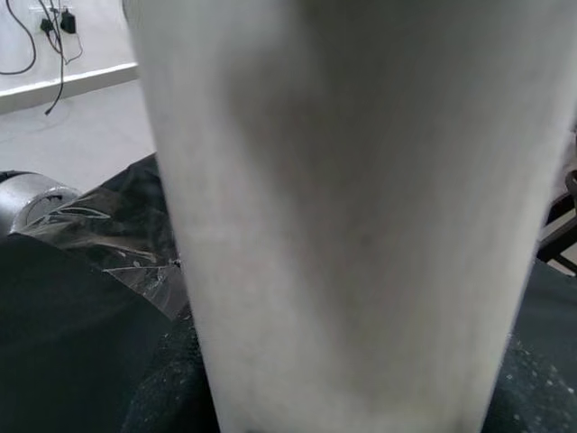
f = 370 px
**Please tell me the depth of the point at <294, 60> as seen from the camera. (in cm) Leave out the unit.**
4.4

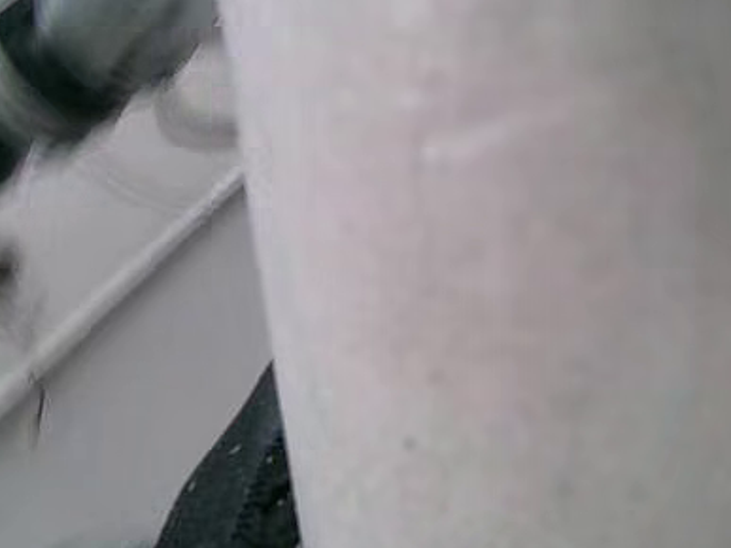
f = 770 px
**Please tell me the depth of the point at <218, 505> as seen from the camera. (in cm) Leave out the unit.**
6.8

